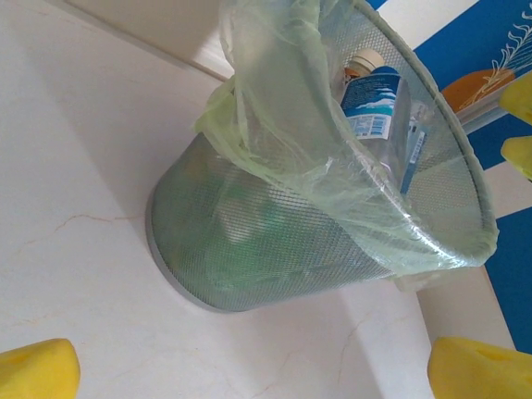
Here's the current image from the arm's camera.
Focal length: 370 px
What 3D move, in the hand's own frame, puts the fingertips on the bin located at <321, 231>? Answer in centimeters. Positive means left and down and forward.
(-5.1, 4.8, 16.4)
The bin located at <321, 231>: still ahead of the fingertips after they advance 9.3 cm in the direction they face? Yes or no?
Yes
